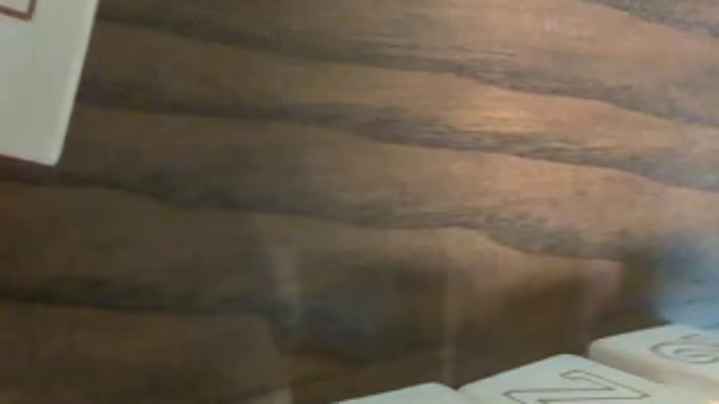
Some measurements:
Input: How far from the camera would you say the point at [480, 355] is? Report lengths in centimeters. No need to be exact. Write numbers in words.
Output: Thirteen centimetres
Input: What's the camera's distance to the point at [548, 321]? Report lengths in centimeters. No need to be exact. Write numbers in words.
Output: Fourteen centimetres
Input: How far is the point at [491, 82] from where the picture was taken? Report lengths in centimeters. No need to be exact. Write numbers in words.
Output: Thirteen centimetres
Input: Distance between the point at [55, 71] and the point at [347, 292] please
Report lengths in centimeters. No need to be exact. Write numbers in words.
Output: Six centimetres
